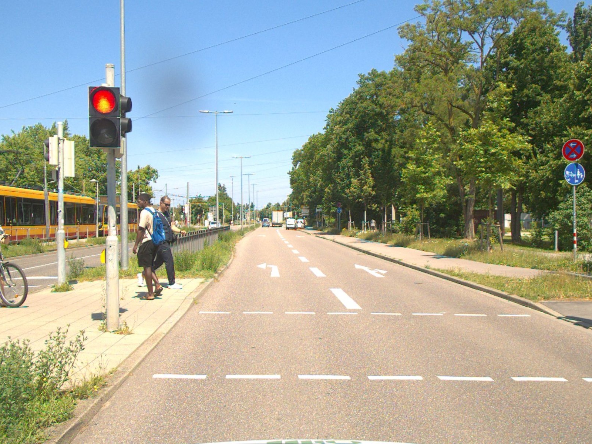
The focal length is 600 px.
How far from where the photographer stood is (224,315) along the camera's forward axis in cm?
938

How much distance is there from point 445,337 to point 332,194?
6296 centimetres

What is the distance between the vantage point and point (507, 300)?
1151cm

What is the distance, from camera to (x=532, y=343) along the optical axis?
7592mm

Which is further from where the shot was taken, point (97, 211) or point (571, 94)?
point (97, 211)

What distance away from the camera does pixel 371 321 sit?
905 centimetres

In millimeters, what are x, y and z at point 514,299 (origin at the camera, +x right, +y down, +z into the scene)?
(4233, 1427, 11666)

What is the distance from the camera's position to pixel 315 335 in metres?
7.94

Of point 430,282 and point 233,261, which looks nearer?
point 430,282

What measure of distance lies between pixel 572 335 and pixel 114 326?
20.0 ft

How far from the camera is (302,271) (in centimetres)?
1770

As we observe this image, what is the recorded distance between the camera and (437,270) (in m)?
17.3

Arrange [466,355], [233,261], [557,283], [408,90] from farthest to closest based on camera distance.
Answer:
[408,90] > [233,261] > [557,283] > [466,355]

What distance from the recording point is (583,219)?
26.5 metres

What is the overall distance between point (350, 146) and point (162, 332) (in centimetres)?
5311

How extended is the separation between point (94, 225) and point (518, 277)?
4041cm

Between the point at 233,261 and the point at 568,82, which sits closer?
the point at 233,261

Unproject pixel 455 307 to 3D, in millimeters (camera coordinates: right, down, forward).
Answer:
(2815, 1438, 10646)

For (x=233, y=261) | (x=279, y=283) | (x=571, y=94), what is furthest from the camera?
(x=571, y=94)

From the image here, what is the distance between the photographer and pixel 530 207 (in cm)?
3250

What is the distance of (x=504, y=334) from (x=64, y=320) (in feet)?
20.2

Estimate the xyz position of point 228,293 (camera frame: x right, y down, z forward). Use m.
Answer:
(-1.38, 1.41, 12.28)

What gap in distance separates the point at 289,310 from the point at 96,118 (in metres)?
4.45
